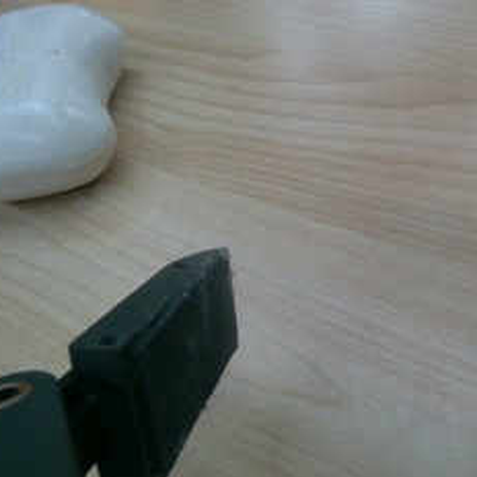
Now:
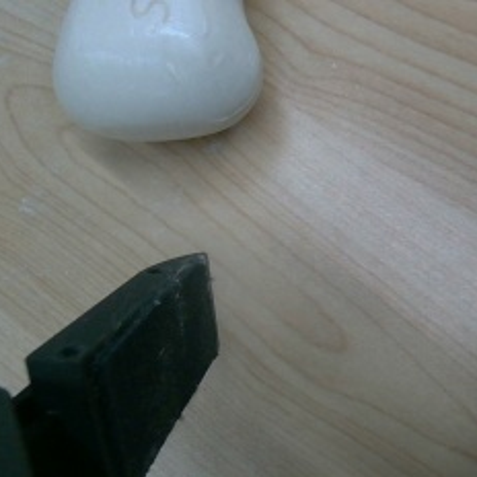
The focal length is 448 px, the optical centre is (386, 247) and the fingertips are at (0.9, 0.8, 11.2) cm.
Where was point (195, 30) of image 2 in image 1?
[49, 99]
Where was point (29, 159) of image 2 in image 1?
out of view
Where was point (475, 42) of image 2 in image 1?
[297, 105]
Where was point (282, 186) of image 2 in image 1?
[151, 225]
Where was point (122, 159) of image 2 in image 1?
out of view
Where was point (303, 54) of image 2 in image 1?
[160, 133]
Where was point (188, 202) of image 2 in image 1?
[52, 245]
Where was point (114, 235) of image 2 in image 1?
out of view
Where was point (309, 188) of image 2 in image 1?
[181, 225]
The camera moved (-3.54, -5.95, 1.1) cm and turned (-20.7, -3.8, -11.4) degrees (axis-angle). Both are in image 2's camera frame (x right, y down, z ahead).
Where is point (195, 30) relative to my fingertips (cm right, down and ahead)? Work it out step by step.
In image 1: (49, 99)
Lens distortion: small
Corrected for the turn = (49, 99) rotated by (20.7, 3.8, 11.4) degrees = (78, -182)
Shift in y = -182 - 30 = -212 px
Pixels from centre = -182 - 247 = -429 px
Depth = (focal length × move down - pixels from centre × move ahead) / shift = (448 × (-5.95) - (-429) × 1.1) / (-212) = (-2665.6 - (-471.9)) / (-212) = -2193.7 / (-212) = 10.3 cm
Right of the camera = (x - centre x) × depth / focal length = (195 - 386) × 10.3 / 448 = -4.4 cm
Down from the camera = (y - centre y) × depth / focal length = (30 - 247) × 10.3 / 448 = -5.0 cm
Offset = (right, down, depth) - fingertips = (-4.4, -5.0, 10.3) - (0.9, 0.8, 11.2) = (-5.3, -5.8, -0.9) cm
Would closing now pinch that exact spot? no
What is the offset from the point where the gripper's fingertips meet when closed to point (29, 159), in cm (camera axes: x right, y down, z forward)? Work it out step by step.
In image 1: out of view, so can't triangulate
Estimated depth ≈ 12.8 cm
Right of the camera = (x - centre x) × depth / focal length = (29 - 386) × 12.8 / 448 = -10.2 cm
Down from the camera = (y - centre y) × depth / focal length = (159 - 247) × 12.8 / 448 = -2.5 cm
Offset = (right, down, depth) - fingertips = (-10.2, -2.5, 12.8) - (0.9, 0.8, 11.2) = (-11.1, -3.3, 1.6) cm
Would closing now pinch that exact spot? no
